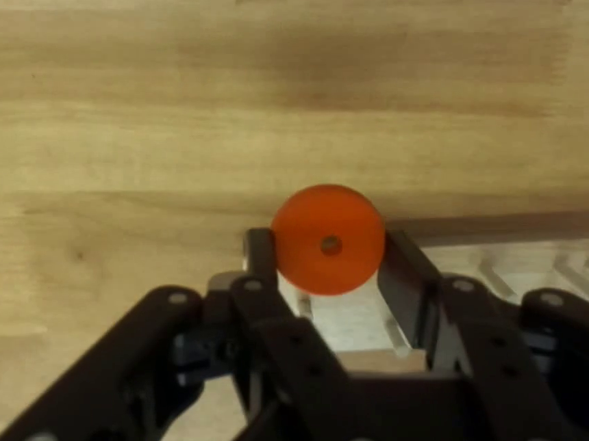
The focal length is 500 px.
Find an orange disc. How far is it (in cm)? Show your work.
Position in the image: (329, 226)
Endpoints: (321, 185), (338, 294)
Apparent span = √((338 - 321)² + (294 - 185)²) = 110 px
True span ≈ 3.7 cm
Distance from the camera = focal length · true span / apparent span = 500 · 3.7 / 110 = 16.8 cm
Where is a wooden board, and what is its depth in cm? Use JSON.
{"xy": [70, 111], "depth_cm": 21.4}
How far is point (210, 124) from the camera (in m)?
0.215
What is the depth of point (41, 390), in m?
0.266
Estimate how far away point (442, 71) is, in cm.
20.5
